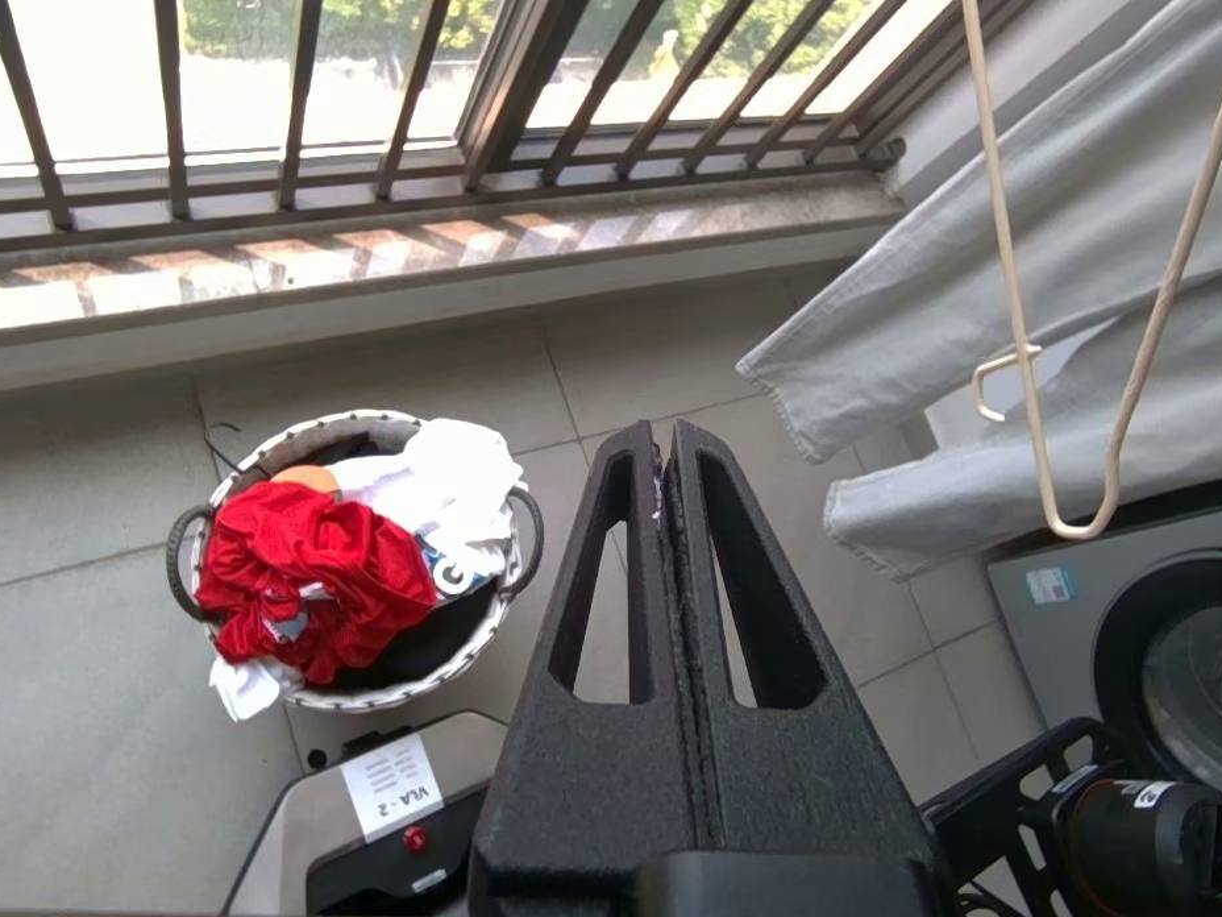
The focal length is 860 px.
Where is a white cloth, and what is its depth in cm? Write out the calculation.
Location: (440, 485)
Endpoints: (409, 530), (471, 424)
Span in pixels = √((471 − 409)² + (530 − 424)²) = 123 px
True span ≈ 16.0 cm
Depth = focal length × true span ÷ span in pixels = 860 × 16.0 ÷ 123 = 111.9 cm
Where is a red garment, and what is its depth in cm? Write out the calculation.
Location: (294, 538)
Endpoints: (205, 557), (425, 615)
Span in pixels = √((425 − 205)² + (615 − 557)²) = 228 px
True span ≈ 25.0 cm
Depth = focal length × true span ÷ span in pixels = 860 × 25.0 ÷ 228 = 94.3 cm
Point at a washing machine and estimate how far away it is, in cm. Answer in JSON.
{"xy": [1218, 630], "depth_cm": 153.2}
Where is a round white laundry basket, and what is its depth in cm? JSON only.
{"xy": [387, 426], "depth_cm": 110.9}
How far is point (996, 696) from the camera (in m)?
1.84
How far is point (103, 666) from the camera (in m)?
1.22
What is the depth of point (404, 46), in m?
0.97
